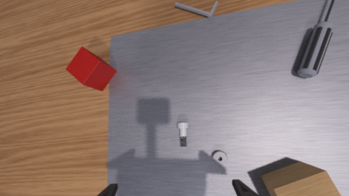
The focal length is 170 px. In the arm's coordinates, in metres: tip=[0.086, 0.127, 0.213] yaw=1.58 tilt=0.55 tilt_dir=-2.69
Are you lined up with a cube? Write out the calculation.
Cube: pixel (305, 192)
Spot straight below the gripper: (194, 159)
Gap right in the image: about 0.114 m
Gap up in the image: about -0.022 m
Image right, in the arm's axes = (cos(yaw), sin(yaw)) = (cos(1.58), sin(1.58)) = (-0.009, 1.000)
Image up, in the arm's axes = (-sin(yaw), cos(yaw)) = (-1.000, -0.009)
Move = gap right * image right + gap up * image up = 0.114 * (-0.009, 1.000) + (-0.022) * (-1.000, -0.009) = (0.021, 0.114) m
New position = tip + move = (0.086, 0.127) + (0.021, 0.114) = (0.107, 0.241) m
Distance to move = sqrt(0.021^2 + 0.114^2) = 0.116 m
Lined up (within 0.02 m)? 0.116 >= 0.02, so no
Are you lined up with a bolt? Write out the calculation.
Bolt: pixel (183, 133)
Spot straight below the gripper: (194, 159)
Gap right in the image: about -0.014 m
Gap up in the image: about 0.037 m
Image right, in the arm's axes = (cos(yaw), sin(yaw)) = (cos(1.58), sin(1.58)) = (-0.009, 1.000)
Image up, in the arm's axes = (-sin(yaw), cos(yaw)) = (-1.000, -0.009)
Move = gap right * image right + gap up * image up = -0.014 * (-0.009, 1.000) + 0.037 * (-1.000, -0.009) = (-0.037, -0.014) m
New position = tip + move = (0.086, 0.127) + (-0.037, -0.014) = (0.049, 0.113) m
Distance to move = sqrt((-0.037)^2 + (-0.014)^2) = 0.040 m
Lined up (within 0.02 m)? 0.040 >= 0.02, so no
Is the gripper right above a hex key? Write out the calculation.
Hex key: pixel (198, 11)
Spot straight below the gripper: (194, 159)
Gap right in the image: about 0.017 m
Gap up in the image: about 0.228 m
Image right, in the arm's axes = (cos(yaw), sin(yaw)) = (cos(1.58), sin(1.58)) = (-0.009, 1.000)
Image up, in the arm's axes = (-sin(yaw), cos(yaw)) = (-1.000, -0.009)
Move = gap right * image right + gap up * image up = 0.017 * (-0.009, 1.000) + 0.228 * (-1.000, -0.009) = (-0.228, 0.015) m
New position = tip + move = (0.086, 0.127) + (-0.228, 0.015) = (-0.142, 0.142) m
Distance to move = sqrt((-0.228)^2 + 0.015^2) = 0.228 m
Lined up (within 0.02 m)? 0.228 >= 0.02, so no
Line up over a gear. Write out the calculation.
Gear: pixel (218, 161)
Spot straight below the gripper: (194, 159)
Gap right in the image: about 0.033 m
Gap up in the image: about 0.000 m
Image right, in the arm's axes = (cos(yaw), sin(yaw)) = (cos(1.58), sin(1.58)) = (-0.009, 1.000)
Image up, in the arm's axes = (-sin(yaw), cos(yaw)) = (-1.000, -0.009)
Move = gap right * image right + gap up * image up = 0.033 * (-0.009, 1.000) + 0.000 * (-1.000, -0.009) = (0.000, 0.033) m
New position = tip + move = (0.086, 0.127) + (0.000, 0.033) = (0.086, 0.160) m
Distance to move = sqrt(0.000^2 + 0.033^2) = 0.033 m
Lined up before moving (within 0.02 m)? 0.033 >= 0.02, so no
